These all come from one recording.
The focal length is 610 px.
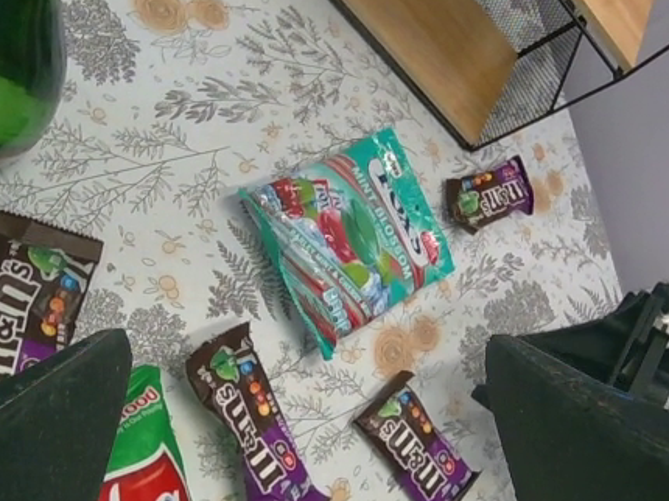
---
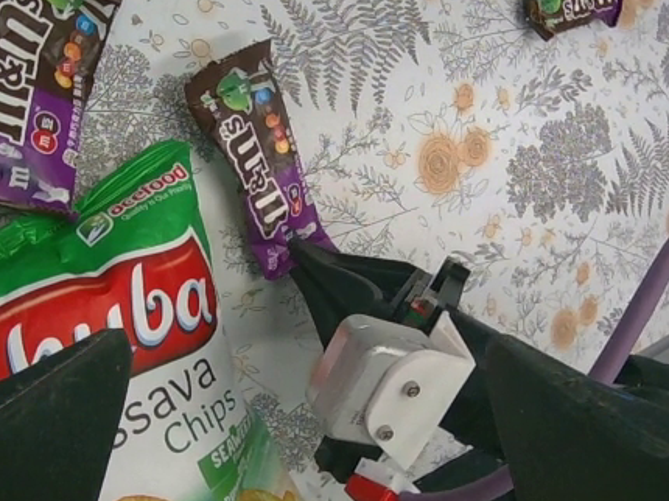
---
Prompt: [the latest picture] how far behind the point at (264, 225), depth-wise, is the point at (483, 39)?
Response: 123 millimeters

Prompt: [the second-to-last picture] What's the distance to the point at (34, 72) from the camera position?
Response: 260 millimeters

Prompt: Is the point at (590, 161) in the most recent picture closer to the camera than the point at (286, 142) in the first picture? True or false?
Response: false

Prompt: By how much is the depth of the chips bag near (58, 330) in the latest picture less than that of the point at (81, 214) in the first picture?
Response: 136 millimeters

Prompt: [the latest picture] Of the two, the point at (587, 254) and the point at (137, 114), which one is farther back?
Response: the point at (587, 254)

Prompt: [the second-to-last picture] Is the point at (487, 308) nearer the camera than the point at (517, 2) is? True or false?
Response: true

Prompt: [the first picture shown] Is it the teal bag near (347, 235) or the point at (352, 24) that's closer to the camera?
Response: the teal bag near (347, 235)

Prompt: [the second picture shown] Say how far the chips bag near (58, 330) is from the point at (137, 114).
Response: 136 millimeters

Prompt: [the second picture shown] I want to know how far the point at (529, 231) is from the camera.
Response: 523 millimeters

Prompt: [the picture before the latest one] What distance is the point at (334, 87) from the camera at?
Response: 522 millimeters

